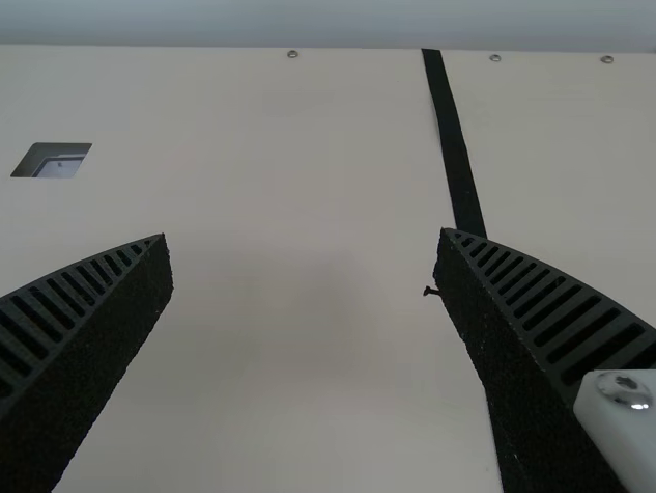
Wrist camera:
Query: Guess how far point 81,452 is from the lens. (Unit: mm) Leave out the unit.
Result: 243
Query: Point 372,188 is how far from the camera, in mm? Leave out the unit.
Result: 373
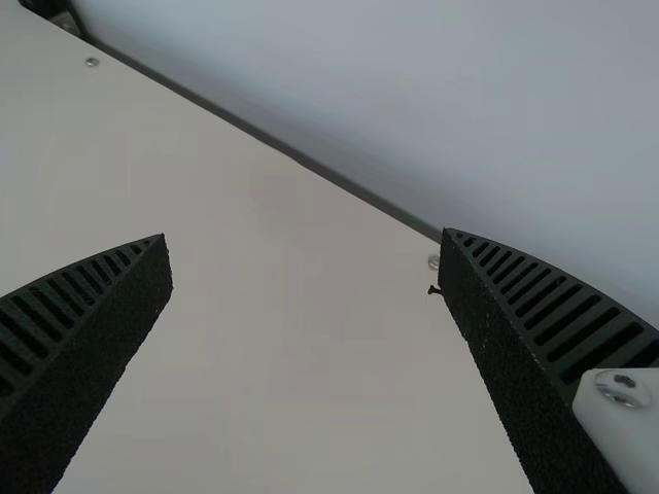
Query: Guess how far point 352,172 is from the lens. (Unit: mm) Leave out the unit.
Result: 429
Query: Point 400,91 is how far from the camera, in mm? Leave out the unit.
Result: 323
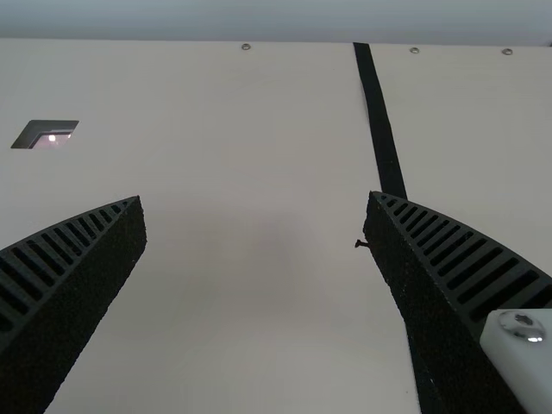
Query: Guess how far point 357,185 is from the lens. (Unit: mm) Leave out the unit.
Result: 349
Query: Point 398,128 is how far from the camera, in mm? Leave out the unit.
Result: 402
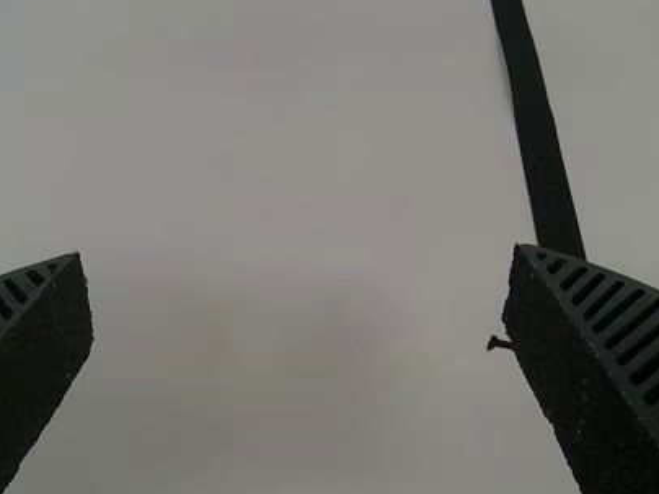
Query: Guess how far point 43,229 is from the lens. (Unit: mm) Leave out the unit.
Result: 354
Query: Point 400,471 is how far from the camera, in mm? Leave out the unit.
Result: 266
